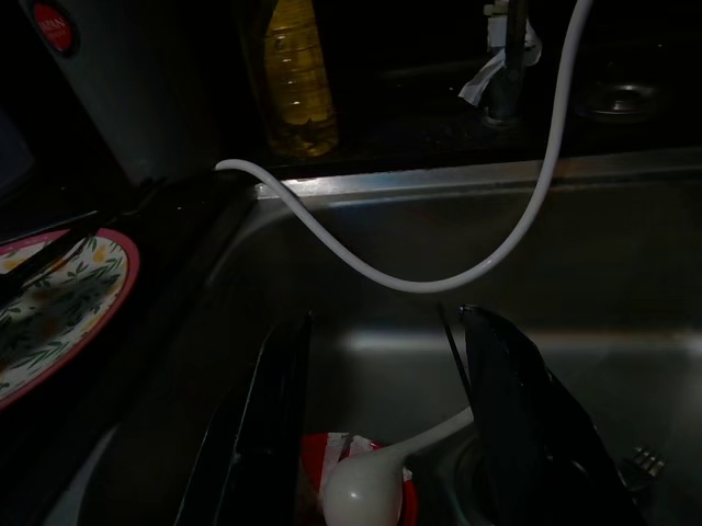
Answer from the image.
Between the spot at pixel 506,346 and the spot at pixel 230,256, the more distant from the lens is the spot at pixel 230,256.
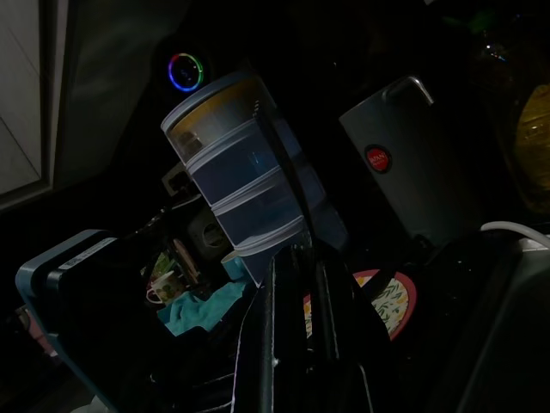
Between the spot at pixel 275,221 and the spot at pixel 538,278, the more distant from the lens is the spot at pixel 275,221.
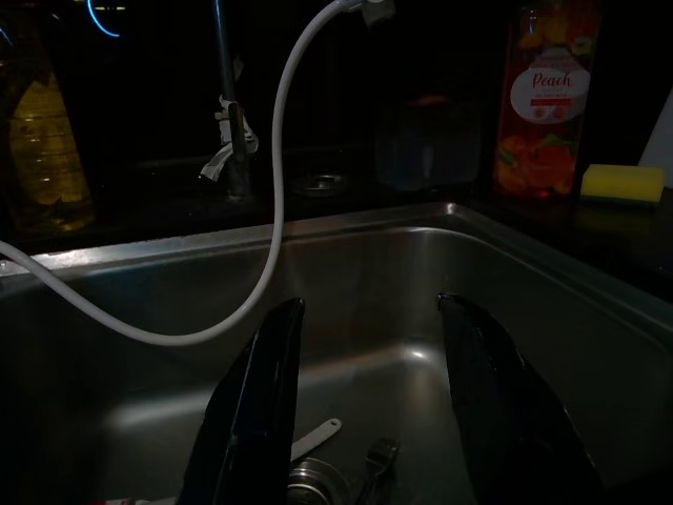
Between the spot at pixel 33,234 and the spot at pixel 477,105, the more distant from the lens is the spot at pixel 477,105.
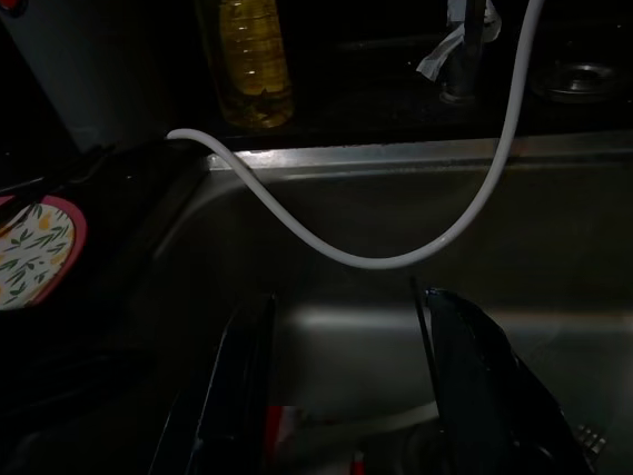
Between the spot at pixel 569,178 and the spot at pixel 368,355, the more distant from the lens is the spot at pixel 368,355.
